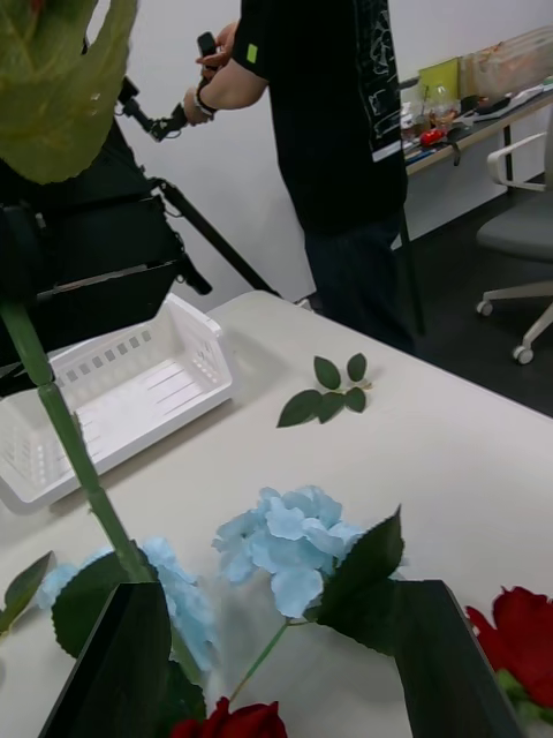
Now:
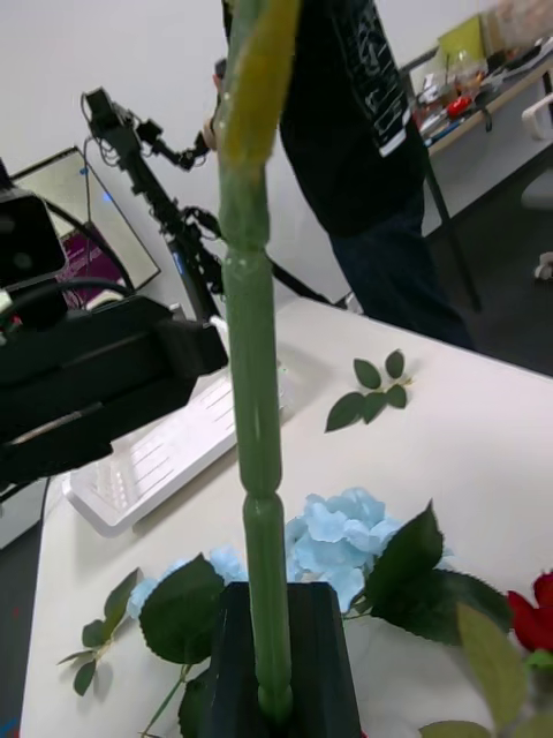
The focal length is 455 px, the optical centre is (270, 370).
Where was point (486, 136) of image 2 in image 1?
[452, 171]
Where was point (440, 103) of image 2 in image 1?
[414, 131]
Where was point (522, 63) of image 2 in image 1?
[492, 111]
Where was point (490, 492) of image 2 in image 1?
[446, 505]
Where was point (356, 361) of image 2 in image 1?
[317, 359]
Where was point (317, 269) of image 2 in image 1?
[273, 270]
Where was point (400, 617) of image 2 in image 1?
[349, 627]
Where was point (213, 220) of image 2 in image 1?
[179, 196]
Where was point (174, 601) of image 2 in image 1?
[96, 592]
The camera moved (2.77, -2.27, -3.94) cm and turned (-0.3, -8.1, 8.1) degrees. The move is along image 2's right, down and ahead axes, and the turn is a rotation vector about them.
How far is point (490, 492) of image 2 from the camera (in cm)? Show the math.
Match in image 1: (446, 505)
Lens distortion: small
Without the rotation = (446, 505) rotated by (0.3, 8.1, -8.1) degrees = (543, 479)
Shift in x = 543 - 490 = 53 px
Pixels from centre = 543 - 270 = 273 px
Depth = (focal length * move right - pixels from centre * move ahead) / shift = (455 * 2.77 - 273 * (-3.94)) / 53 = (1260.35 - (-1075.62)) / 53 = 2335.97 / 53 = 44.1 cm
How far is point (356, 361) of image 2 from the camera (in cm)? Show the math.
Match in image 1: (317, 359)
Lens distortion: small
Without the rotation = (317, 359) rotated by (0.3, 8.1, -8.1) degrees = (381, 345)
Shift in x = 381 - 356 = 25 px
Pixels from centre = 381 - 270 = 111 px
Depth = (focal length * move right - pixels from centre * move ahead) / shift = (455 * 2.77 - 111 * (-3.94)) / 25 = (1260.35 - (-437.34)) / 25 = 1697.69 / 25 = 67.9 cm
